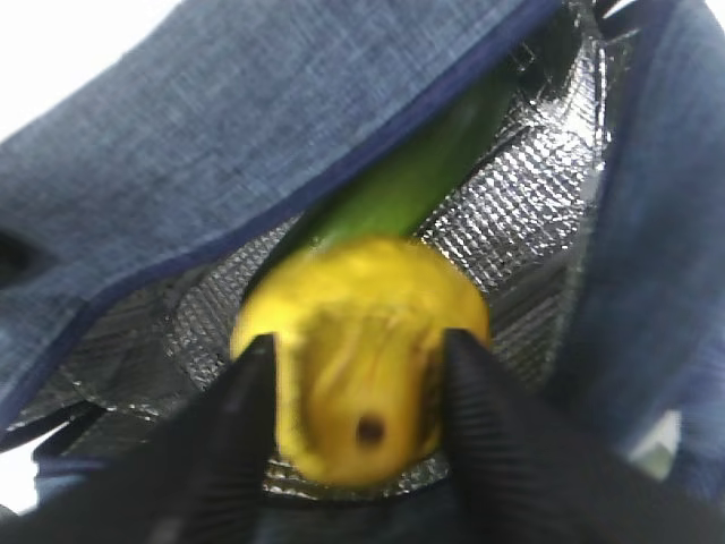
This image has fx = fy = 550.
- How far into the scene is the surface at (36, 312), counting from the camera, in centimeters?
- 15.7 centimeters
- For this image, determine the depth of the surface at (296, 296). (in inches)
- 4.9 inches
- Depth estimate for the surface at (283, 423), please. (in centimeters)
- 11.4 centimeters
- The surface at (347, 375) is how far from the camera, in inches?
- 4.3 inches
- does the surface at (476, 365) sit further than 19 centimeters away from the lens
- No
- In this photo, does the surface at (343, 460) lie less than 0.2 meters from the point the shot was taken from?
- Yes
